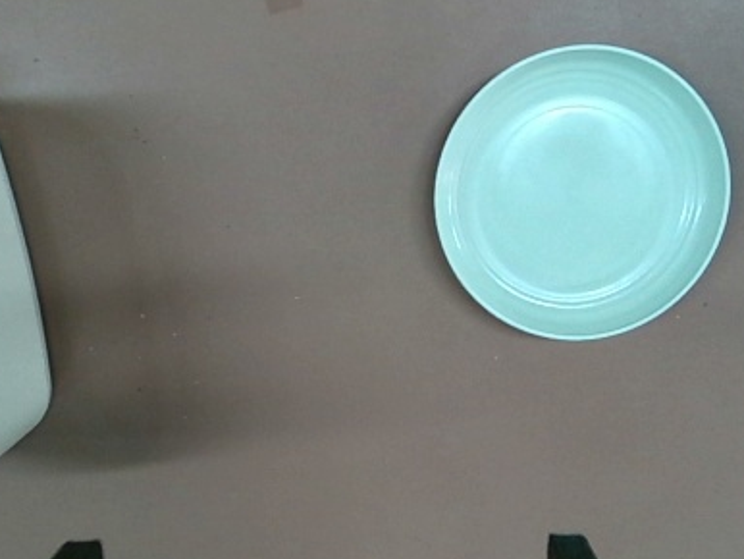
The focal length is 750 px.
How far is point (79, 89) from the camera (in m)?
0.52
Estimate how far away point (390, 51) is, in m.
0.51
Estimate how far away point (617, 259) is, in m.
0.53
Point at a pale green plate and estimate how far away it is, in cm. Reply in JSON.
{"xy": [584, 178], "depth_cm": 51.8}
